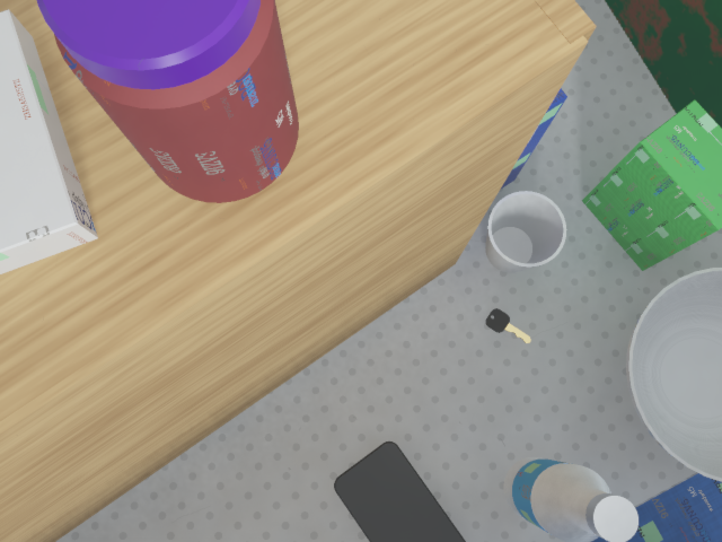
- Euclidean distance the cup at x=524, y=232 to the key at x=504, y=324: 100 mm
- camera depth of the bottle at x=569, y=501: 537 mm
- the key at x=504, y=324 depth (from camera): 738 mm
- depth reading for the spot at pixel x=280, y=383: 711 mm
